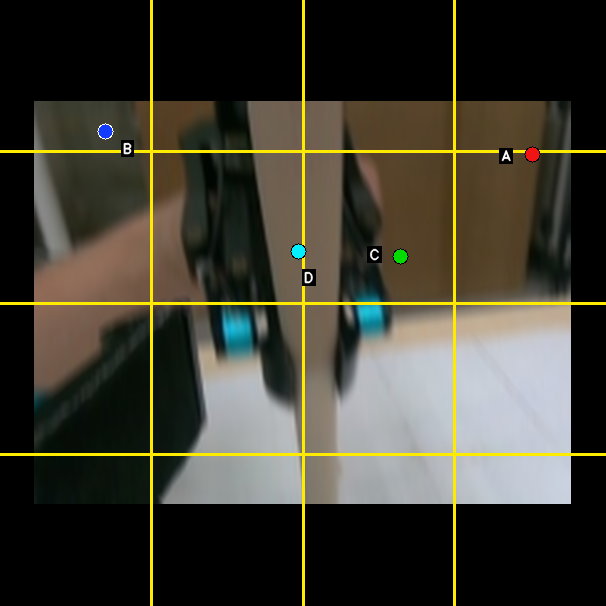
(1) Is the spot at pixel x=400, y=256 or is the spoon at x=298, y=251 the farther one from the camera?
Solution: the spot at pixel x=400, y=256
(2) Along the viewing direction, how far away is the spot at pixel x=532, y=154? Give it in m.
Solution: 1.90 metres
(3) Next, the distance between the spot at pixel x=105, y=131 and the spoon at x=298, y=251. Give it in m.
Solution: 2.83 metres
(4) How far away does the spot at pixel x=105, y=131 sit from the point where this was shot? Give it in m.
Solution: 2.72 metres
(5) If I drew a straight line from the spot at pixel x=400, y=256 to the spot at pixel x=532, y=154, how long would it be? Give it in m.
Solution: 0.62 metres
